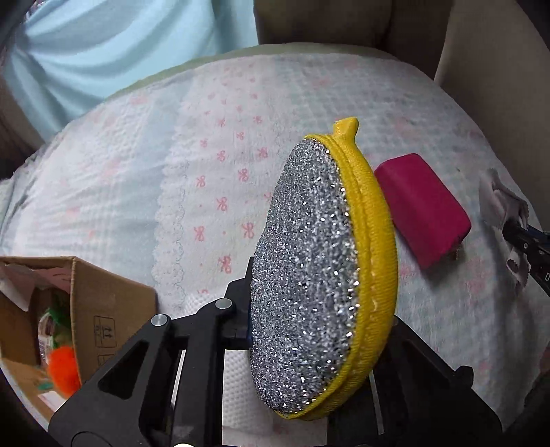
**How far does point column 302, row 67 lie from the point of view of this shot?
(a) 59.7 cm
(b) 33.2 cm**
(b) 33.2 cm

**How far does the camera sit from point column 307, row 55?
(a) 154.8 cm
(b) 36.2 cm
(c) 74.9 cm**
(b) 36.2 cm

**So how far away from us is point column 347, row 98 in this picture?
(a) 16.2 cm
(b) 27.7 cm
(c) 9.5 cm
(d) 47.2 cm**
(b) 27.7 cm

